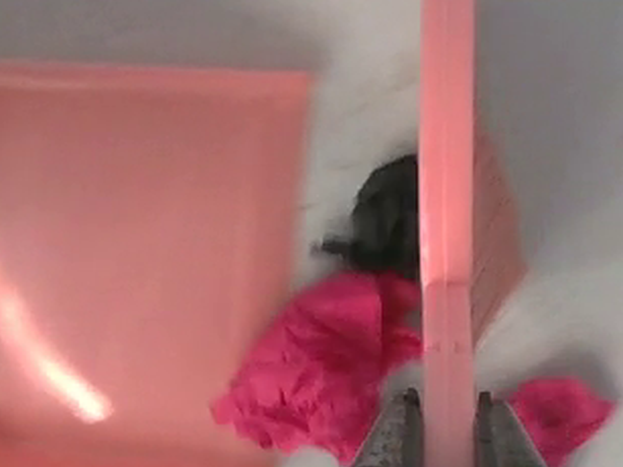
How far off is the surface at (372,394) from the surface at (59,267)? 10.4 cm
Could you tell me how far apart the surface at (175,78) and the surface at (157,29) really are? 1.4 cm
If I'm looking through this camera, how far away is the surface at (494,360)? 29.0 cm
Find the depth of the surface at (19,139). 27.4 cm
